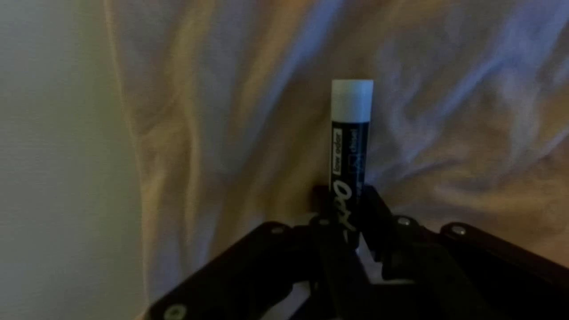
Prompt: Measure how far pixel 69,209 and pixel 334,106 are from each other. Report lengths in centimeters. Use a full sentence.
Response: A straight line from pixel 69,209 to pixel 334,106 would be 19.0 cm long.

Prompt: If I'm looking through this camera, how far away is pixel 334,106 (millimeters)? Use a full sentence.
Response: The distance from the camera to pixel 334,106 is 150 mm.

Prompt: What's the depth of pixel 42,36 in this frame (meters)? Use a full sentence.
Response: The depth of pixel 42,36 is 0.191 m.

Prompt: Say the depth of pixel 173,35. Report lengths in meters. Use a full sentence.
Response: Pixel 173,35 has a depth from the camera of 0.166 m.

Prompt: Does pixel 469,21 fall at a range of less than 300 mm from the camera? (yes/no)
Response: yes

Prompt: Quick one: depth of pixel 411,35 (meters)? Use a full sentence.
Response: Relative to the camera, pixel 411,35 sits at a depth of 0.150 m.

